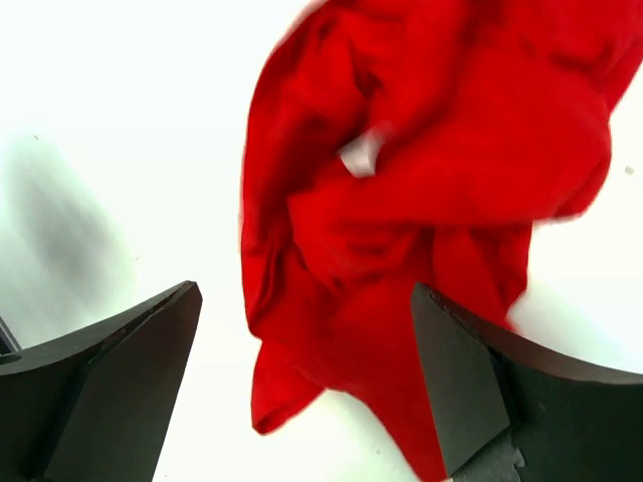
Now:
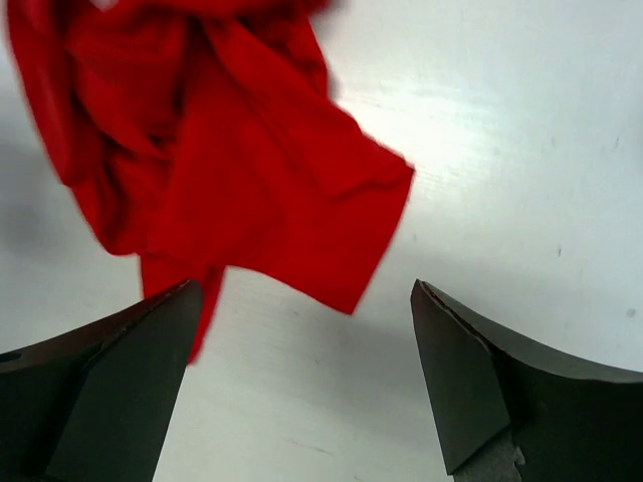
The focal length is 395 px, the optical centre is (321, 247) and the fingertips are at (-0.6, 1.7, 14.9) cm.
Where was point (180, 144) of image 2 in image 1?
[355, 298]
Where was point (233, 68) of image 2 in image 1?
[440, 266]
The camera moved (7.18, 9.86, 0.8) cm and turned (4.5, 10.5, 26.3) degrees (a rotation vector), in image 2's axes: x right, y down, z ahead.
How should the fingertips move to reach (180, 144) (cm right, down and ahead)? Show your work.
Same point in image 1: (355, 298)
Lens distortion: small
Corrected for the turn = (355, 298) rotated by (-4.5, -10.5, -26.3) degrees = (311, 324)
Disparity in y = 324 - 144 = 180 px
Pixels from centre = 324 - 247 = 77 px
Depth = (focal length * move down - pixels from centre * move ahead) / disparity = (395 * 9.86 - 77 * 0.8) / 180 = (3894.7 - 61.6) / 180 = 3833.1 / 180 = 21.3 cm
Right of the camera = (x - centre x) * depth / focal length = (180 - 321) * 21.3 / 395 = -7.6 cm
Down from the camera = (y - centre y) * depth / focal length = (144 - 247) * 21.3 / 395 = -5.6 cm
Offset = (right, down, depth) - fingertips = (-7.6, -5.6, 21.3) - (-0.6, 1.7, 14.9) = (-7.0, -7.3, 6.4) cm
Between the fingers? no
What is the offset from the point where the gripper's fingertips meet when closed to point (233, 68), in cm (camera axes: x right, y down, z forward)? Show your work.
Same point in image 1: (440, 266)
Lens distortion: small
Corrected for the turn = (440, 266) rotated by (-4.5, -10.5, -26.3) degrees = (370, 258)
Disparity in y = 258 - 68 = 190 px
Pixels from centre = 258 - 247 = 11 px
Depth = (focal length * move down - pixels from centre * move ahead) / disparity = (395 * 9.86 - 11 * 0.8) / 190 = (3894.7 - 8.8) / 190 = 3885.9 / 190 = 20.5 cm
Right of the camera = (x - centre x) * depth / focal length = (233 - 321) * 20.5 / 395 = -4.6 cm
Down from the camera = (y - centre y) * depth / focal length = (68 - 247) * 20.5 / 395 = -9.3 cm
Offset = (right, down, depth) - fingertips = (-4.6, -9.3, 20.5) - (-0.6, 1.7, 14.9) = (-4.0, -11.0, 5.6) cm
Between the fingers? no
